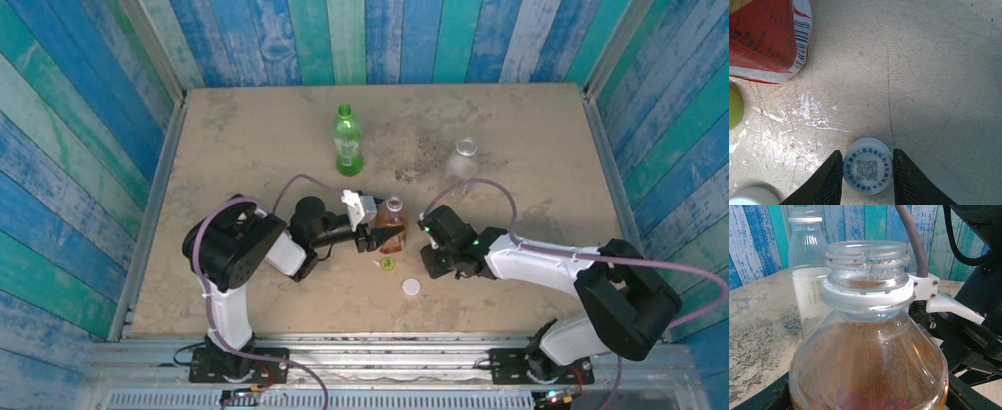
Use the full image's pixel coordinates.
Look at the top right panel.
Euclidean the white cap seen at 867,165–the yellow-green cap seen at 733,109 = 4 in
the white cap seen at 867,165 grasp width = 1 in
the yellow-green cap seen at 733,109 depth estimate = 4 in
